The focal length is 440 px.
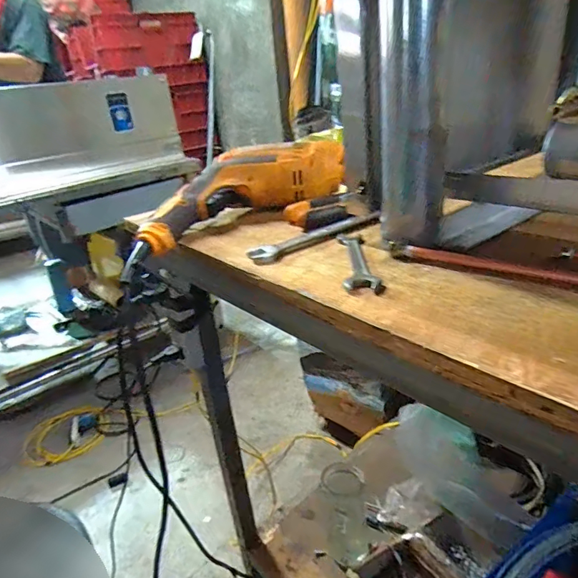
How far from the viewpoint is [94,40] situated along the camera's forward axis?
2.222m

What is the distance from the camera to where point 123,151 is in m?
1.541

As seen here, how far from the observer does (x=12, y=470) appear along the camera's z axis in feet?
4.131

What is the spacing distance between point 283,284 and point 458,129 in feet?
1.201

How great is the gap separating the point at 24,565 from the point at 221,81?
80.09 inches

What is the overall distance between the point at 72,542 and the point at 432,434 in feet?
2.969

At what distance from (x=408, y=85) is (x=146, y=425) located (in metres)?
1.337

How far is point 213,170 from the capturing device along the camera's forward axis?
20.63 inches

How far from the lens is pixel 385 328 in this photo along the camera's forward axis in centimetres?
27.2

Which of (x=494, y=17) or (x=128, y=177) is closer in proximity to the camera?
(x=494, y=17)

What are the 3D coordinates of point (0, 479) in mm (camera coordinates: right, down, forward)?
(-800, 529, 1233)

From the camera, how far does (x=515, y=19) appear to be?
1.655 feet

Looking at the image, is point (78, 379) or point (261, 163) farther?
point (78, 379)

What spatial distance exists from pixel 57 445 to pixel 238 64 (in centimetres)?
167.2

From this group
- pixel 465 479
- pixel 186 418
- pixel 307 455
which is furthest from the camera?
pixel 186 418

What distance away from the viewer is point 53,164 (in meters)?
1.478

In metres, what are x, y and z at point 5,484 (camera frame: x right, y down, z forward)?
(-0.775, 0.534, 1.216)

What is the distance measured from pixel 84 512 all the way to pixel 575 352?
125.6cm

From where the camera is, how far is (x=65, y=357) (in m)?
1.419

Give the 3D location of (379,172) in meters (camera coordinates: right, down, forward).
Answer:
(0.075, -0.096, 0.368)

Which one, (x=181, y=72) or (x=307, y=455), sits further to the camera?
(x=181, y=72)

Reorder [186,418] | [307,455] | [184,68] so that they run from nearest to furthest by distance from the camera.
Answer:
1. [307,455]
2. [186,418]
3. [184,68]

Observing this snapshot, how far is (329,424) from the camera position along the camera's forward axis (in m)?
1.319
